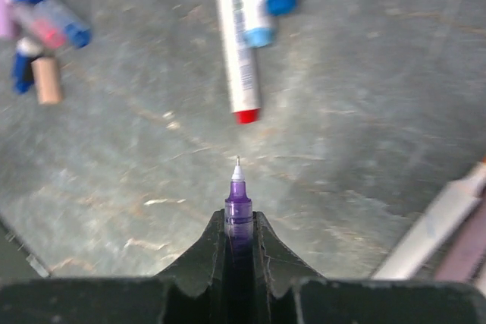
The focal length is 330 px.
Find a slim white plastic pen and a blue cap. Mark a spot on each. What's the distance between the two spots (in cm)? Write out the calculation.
Slim white plastic pen: at (457, 199), depth ≈ 14.3 cm
Blue cap: at (258, 37), depth ≈ 16.1 cm
Gap in the image plane ≈ 11.7 cm
Depth gap = 16.1 − 14.3 = 1.8 cm
Total distance = √(gap in the image plane² + depth gap²) = √(11.7² + 1.8²) = 11.8 cm
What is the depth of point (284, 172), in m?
0.181
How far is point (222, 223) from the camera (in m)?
0.125
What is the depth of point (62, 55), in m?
0.234
